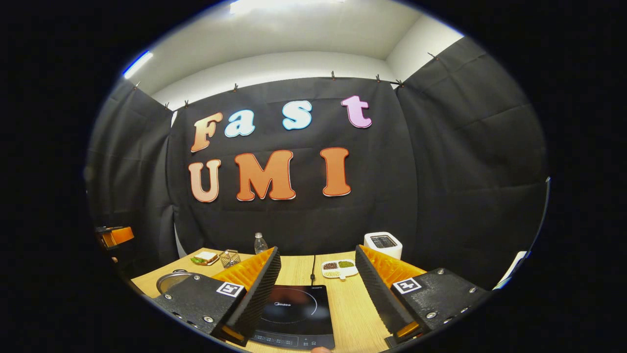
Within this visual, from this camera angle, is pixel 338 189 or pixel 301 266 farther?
pixel 338 189

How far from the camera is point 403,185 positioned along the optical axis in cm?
90.0

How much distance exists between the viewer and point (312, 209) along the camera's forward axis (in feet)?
2.914

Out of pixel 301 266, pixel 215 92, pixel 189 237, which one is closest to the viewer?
pixel 301 266

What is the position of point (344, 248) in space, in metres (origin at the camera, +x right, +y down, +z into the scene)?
(0.181, 0.475, 0.869)

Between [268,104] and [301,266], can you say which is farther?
[268,104]

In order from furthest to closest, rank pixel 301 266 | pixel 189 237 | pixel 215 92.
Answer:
pixel 215 92 > pixel 189 237 > pixel 301 266

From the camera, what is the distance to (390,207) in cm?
88.6

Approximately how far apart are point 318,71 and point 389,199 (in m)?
1.360

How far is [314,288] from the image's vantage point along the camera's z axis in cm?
41.6

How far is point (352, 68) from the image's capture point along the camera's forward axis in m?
1.162

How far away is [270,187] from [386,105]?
107.4 cm

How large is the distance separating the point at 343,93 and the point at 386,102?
0.355 metres

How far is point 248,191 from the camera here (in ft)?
2.897

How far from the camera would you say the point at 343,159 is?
3.024 ft

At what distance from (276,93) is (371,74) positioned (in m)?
1.017

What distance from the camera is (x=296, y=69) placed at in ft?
3.628

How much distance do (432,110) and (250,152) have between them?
4.102ft

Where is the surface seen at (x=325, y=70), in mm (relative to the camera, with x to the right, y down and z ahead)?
(103, -1162, 1126)

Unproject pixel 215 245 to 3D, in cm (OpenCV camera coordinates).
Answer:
(-70.4, 52.7, 85.1)

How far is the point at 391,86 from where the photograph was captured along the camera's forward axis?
1.042 meters

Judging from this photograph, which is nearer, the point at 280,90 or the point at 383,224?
the point at 383,224

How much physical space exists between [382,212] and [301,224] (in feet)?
1.639
